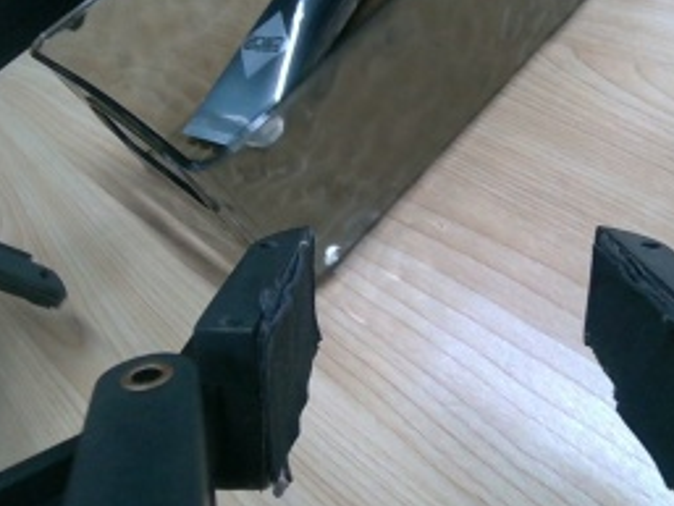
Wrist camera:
Looking through the camera, the tube @ (295, 30) is about 287 mm away.
Comparing point (85, 266) and point (402, 313), the smaller distance from the camera belongs to point (402, 313).
The distance from the camera to point (1, 300) is 301 mm.
Along the optical axis, point (502, 145) is offset behind point (510, 365) by 50 mm.
